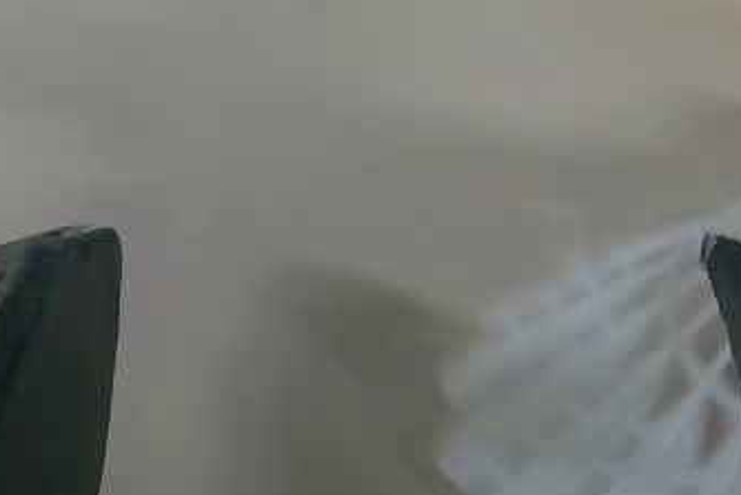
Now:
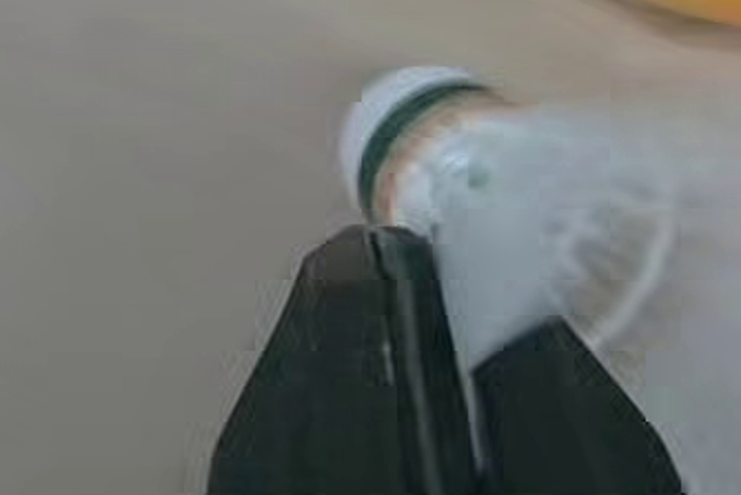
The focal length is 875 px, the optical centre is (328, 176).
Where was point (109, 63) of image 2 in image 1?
[317, 24]
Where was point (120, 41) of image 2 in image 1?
[325, 6]
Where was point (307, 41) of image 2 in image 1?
[496, 1]
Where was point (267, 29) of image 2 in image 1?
out of view
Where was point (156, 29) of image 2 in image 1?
out of view
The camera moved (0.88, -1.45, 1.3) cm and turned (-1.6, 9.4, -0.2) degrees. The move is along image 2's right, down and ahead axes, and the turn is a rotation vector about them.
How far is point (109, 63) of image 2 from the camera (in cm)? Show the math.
Match in image 1: (317, 24)
Lens distortion: small
Corrected for the turn = (317, 24) rotated by (1.6, -9.4, 0.2) degrees = (172, -4)
Shift in y = -4 - 63 = -67 px
Pixels from centre = -4 - 176 = -180 px
Depth = (focal length × move down - pixels from centre × move ahead) / shift = (875 × (-1.45) - (-180) × 1.3) / (-67) = (-1268.75 - (-234)) / (-67) = -1034.75 / (-67) = 15.4 cm
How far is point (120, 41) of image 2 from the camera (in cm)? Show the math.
Match in image 1: (325, 6)
Lens distortion: small
Corrected for the turn = (325, 6) rotated by (1.6, -9.4, 0.2) degrees = (180, -22)
Shift in y = -22 - 41 = -63 px
Pixels from centre = -22 - 176 = -198 px
Depth = (focal length × move down - pixels from centre × move ahead) / shift = (875 × (-1.45) - (-198) × 1.3) / (-63) = (-1268.75 - (-257.4)) / (-63) = -1011.35 / (-63) = 16.1 cm
